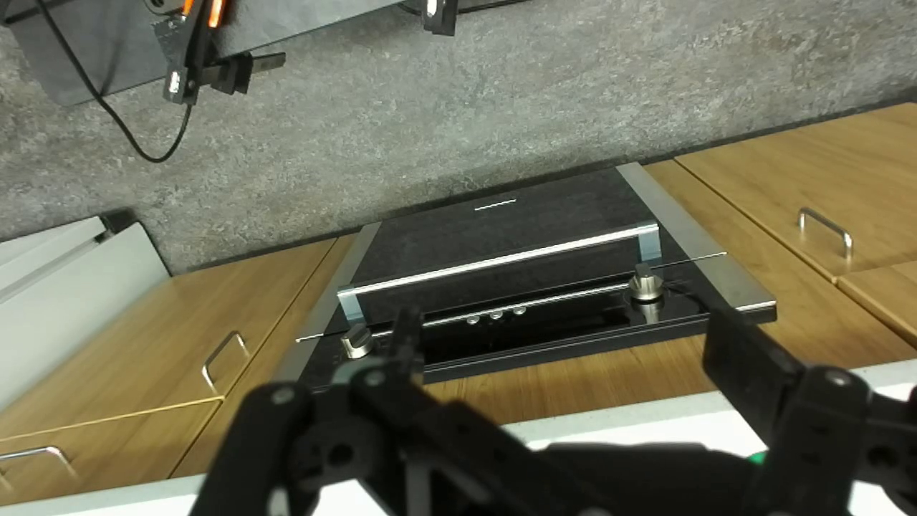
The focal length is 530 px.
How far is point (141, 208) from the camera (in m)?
1.400
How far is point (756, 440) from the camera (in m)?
0.444
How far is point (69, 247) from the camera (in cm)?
119.8
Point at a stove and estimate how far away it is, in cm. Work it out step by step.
Location: (562, 269)
Edge pixels: (310, 314), (713, 240)
Apparent size = sqrt((713 - 310)^2 + (314 - 240)^2) = 410 px
True size: about 59.3 cm
Depth = focal length * true size / apparent size = 530 * 59.3 / 410 = 76.7 cm
